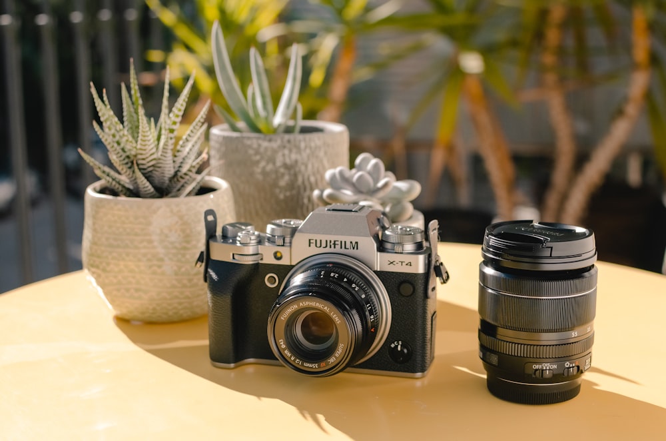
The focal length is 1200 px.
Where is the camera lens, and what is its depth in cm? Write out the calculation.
Position in the image: (536, 310)
Opposite edges: (533, 403), (539, 223)
Size in pixels = sqrt((539 - 533)^2 + (403 - 223)^2) = 180 px
Physical size: about 9.8 cm
Depth = focal length * physical size / size in pixels = 1200 * 9.8 / 180 = 65.3 cm
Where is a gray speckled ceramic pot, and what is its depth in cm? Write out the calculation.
Position in the image: (278, 168)
Opposite edges: (212, 174), (348, 152)
Size in pixels = sqrt((348 - 212)^2 + (174 - 152)^2) = 138 px
Physical size: about 9.7 cm
Depth = focal length * physical size / size in pixels = 1200 * 9.7 / 138 = 84.3 cm
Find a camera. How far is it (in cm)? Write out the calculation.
Position in the image: (324, 294)
Opposite edges: (208, 288), (435, 298)
Size in pixels = sqrt((435 - 208)^2 + (298 - 288)^2) = 227 px
Physical size: about 13.2 cm
Depth = focal length * physical size / size in pixels = 1200 * 13.2 / 227 = 69.8 cm
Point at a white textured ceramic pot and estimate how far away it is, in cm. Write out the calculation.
Position in the image: (151, 250)
Opposite edges: (99, 290), (230, 190)
Size in pixels = sqrt((230 - 99)^2 + (290 - 190)^2) = 165 px
Physical size: about 10.5 cm
Depth = focal length * physical size / size in pixels = 1200 * 10.5 / 165 = 76.4 cm
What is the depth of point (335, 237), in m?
0.692
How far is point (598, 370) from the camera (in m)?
0.706
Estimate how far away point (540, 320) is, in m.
0.644
